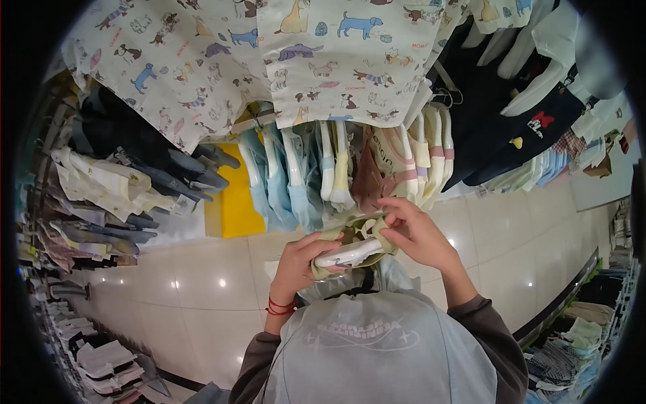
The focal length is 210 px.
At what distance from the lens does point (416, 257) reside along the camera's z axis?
0.267 metres

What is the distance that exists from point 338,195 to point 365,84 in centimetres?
31.1

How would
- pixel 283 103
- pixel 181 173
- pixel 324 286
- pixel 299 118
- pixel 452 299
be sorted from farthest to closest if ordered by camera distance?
pixel 181 173, pixel 324 286, pixel 452 299, pixel 299 118, pixel 283 103

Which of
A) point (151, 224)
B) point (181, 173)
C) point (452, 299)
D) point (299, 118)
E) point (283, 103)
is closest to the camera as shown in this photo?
point (283, 103)

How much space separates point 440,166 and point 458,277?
32.9cm

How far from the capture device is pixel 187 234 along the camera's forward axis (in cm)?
109.6

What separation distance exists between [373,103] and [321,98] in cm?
6.0

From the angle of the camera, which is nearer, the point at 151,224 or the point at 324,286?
the point at 324,286

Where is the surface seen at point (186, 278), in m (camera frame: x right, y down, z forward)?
(-1.142, 0.534, 1.295)

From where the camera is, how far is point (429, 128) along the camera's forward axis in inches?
19.52

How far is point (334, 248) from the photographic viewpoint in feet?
1.010

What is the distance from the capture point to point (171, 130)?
6.65 inches

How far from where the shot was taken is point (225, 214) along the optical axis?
50.35 inches

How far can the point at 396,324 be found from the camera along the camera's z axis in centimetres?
22.2

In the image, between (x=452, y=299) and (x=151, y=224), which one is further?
(x=151, y=224)

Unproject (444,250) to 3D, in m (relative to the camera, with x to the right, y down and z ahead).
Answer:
(0.162, 0.055, 0.258)

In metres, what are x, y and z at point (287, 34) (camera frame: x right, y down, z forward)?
(-0.033, -0.136, 0.113)

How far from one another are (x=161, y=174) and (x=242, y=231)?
98.1 cm

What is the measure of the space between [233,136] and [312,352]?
44.5 cm

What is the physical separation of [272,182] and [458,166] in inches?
20.37

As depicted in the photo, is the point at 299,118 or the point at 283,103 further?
the point at 299,118

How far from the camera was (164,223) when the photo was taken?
1032 millimetres

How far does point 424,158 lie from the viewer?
0.480 m
